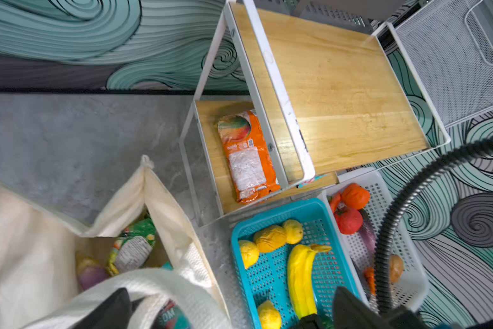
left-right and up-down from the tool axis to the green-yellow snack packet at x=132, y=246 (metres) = 0.152 to the left, then 0.155 down
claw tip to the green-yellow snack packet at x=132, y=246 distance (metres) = 0.289
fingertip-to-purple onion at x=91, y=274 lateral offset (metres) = 0.195 to the left
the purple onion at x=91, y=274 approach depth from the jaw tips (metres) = 0.150
